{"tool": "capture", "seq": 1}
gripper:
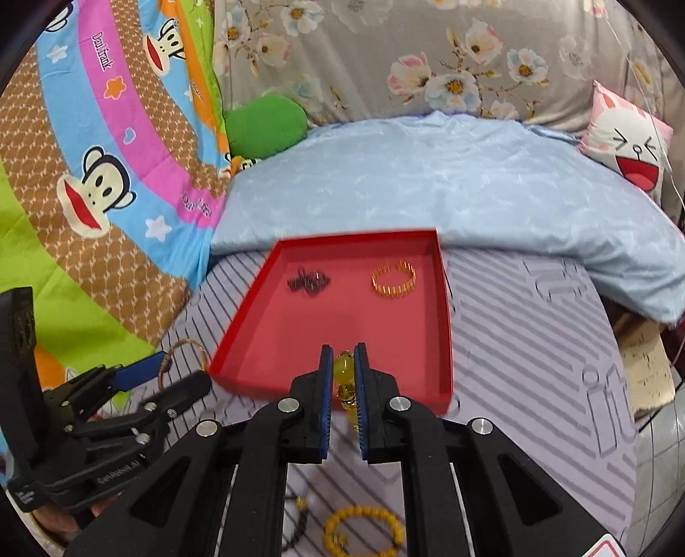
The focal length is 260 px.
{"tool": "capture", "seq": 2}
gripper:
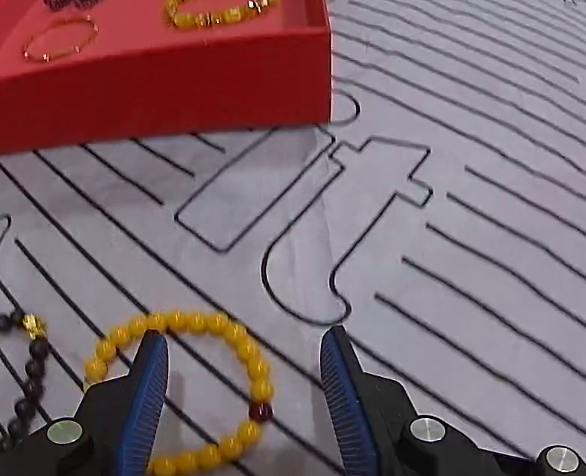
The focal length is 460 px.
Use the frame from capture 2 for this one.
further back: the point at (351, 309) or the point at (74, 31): The point at (74, 31)
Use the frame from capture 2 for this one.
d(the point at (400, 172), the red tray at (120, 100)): 12 centimeters
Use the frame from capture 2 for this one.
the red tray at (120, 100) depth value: 19 centimeters
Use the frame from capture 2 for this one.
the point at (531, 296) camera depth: 16 centimeters
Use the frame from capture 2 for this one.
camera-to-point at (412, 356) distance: 15 centimeters
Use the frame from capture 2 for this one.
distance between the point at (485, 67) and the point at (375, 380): 20 centimeters
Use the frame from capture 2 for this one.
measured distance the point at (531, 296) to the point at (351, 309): 7 centimeters
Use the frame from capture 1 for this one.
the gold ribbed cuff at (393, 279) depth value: 35 centimeters
